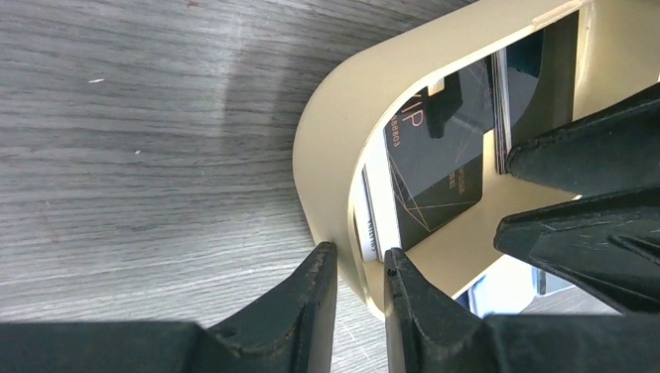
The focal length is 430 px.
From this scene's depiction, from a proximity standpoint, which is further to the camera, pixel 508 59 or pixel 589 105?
pixel 589 105

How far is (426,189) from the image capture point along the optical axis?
18.6 cm

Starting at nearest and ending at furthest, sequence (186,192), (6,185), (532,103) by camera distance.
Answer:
1. (6,185)
2. (186,192)
3. (532,103)

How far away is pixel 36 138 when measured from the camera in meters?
0.11

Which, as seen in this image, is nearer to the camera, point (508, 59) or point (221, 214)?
point (221, 214)

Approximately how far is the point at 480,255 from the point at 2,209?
0.17 m

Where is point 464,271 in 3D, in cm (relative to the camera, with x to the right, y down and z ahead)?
(5.9, 3.7, 18.3)

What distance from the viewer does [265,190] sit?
0.16 metres

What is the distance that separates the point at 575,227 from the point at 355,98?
0.08 metres

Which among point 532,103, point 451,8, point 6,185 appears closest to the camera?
point 6,185

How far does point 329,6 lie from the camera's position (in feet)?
0.46

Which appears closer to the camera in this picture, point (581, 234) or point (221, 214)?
point (581, 234)

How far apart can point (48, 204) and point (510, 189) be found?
191 millimetres

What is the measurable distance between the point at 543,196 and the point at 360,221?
0.335 feet

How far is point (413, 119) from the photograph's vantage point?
0.549ft

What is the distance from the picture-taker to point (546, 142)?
0.16m

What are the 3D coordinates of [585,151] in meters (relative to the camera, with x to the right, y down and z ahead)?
(0.097, -0.013, 0.155)

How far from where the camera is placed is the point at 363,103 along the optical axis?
120 mm

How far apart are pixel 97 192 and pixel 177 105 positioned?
0.03 m

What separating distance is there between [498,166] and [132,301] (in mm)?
170

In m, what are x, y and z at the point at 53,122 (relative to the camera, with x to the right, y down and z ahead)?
(-0.070, -0.016, 0.114)

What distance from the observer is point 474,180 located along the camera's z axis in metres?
0.20

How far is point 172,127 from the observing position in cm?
13.0
